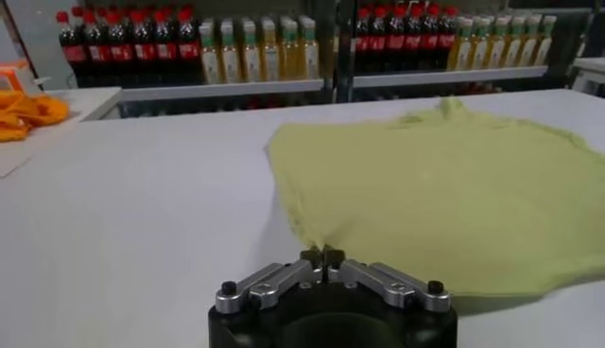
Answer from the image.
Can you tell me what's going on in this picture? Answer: A robot gripper is at the edge of a yellow-green piece of fabric on a white table, with shelves of bottled drinks in the background and something orange off to the left.
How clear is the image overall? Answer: It's a bit soft and low in detail, though the main things are still easy to make out.
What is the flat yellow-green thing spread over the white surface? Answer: A piece of fabric
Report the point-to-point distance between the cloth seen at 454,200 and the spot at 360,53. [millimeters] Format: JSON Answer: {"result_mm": 937}
